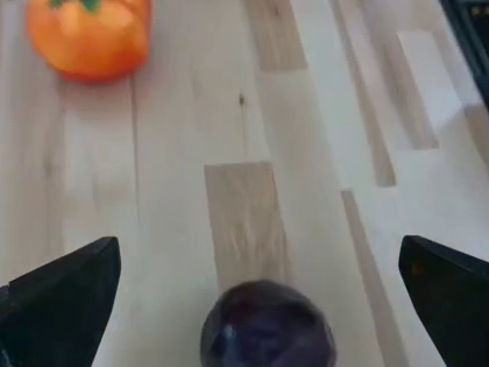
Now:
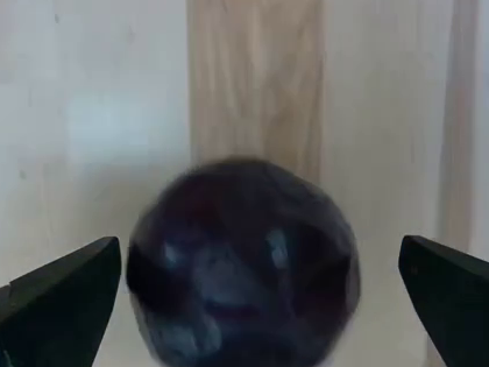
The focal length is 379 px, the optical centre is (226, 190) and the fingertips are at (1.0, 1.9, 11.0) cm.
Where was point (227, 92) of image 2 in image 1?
[236, 252]
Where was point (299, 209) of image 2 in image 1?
[297, 298]
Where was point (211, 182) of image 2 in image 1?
[243, 286]
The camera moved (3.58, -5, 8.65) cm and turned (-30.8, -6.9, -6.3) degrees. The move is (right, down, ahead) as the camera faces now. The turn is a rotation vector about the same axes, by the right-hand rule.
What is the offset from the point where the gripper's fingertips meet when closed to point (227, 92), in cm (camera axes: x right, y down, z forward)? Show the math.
Match in image 1: (236, 252)
Lens distortion: small
Corrected for the turn = (236, 252) rotated by (30.8, 6.9, 6.3) degrees = (290, 44)
Disparity in x = 290 - 227 = 63 px
Pixels from centre = 290 - 226 = 64 px
Depth = (focal length * move right - pixels from centre * move ahead) / disparity = (379 * 3.58 - 64 * 8.65) / 63 = (1356.82 - 553.6) / 63 = 803.22 / 63 = 12.7 cm
Right of the camera = (x - centre x) * depth / focal length = (227 - 226) * 12.7 / 379 = 0.0 cm
Down from the camera = (y - centre y) * depth / focal length = (92 - 190) * 12.7 / 379 = -3.3 cm
Offset = (right, down, depth) - fingertips = (0.0, -3.3, 12.7) - (1.0, 1.9, 11.0) = (-1.0, -5.2, 1.7) cm
Between the fingers? no
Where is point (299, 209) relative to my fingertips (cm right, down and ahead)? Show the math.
Match in image 1: (297, 298)
Lens distortion: small
Corrected for the turn = (297, 298) rotated by (30.8, 6.9, 6.3) degrees = (344, 100)
Disparity in y = 100 - 209 = -109 px
Pixels from centre = 100 - 190 = -90 px
Depth = (focal length * move down - pixels from centre * move ahead) / disparity = (379 * (-5) - (-90) * 8.65) / (-109) = (-1895 - (-778.5)) / (-109) = -1116.5 / (-109) = 10.2 cm
Right of the camera = (x - centre x) * depth / focal length = (299 - 226) * 10.2 / 379 = 2.0 cm
Down from the camera = (y - centre y) * depth / focal length = (209 - 190) * 10.2 / 379 = 0.5 cm
Offset = (right, down, depth) - fingertips = (2.0, 0.5, 10.2) - (1.0, 1.9, 11.0) = (1.0, -1.4, -0.8) cm
Between the fingers? maybe
